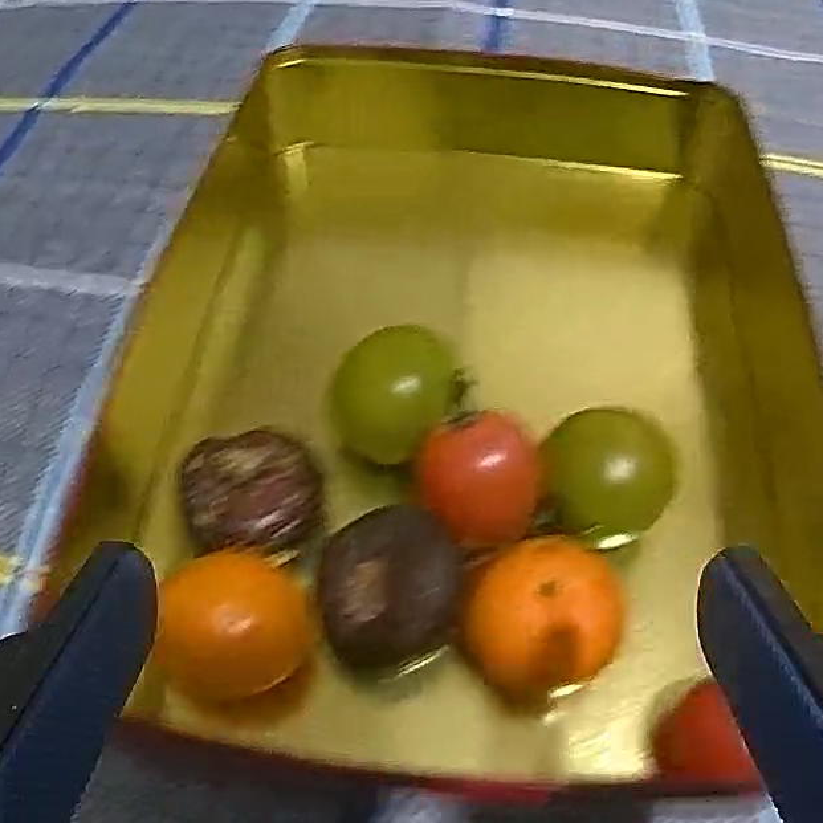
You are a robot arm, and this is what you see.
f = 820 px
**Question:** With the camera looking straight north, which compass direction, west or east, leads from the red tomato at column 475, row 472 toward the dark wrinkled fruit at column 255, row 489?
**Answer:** west

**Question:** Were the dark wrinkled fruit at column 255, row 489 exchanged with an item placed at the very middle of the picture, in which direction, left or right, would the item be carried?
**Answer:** left

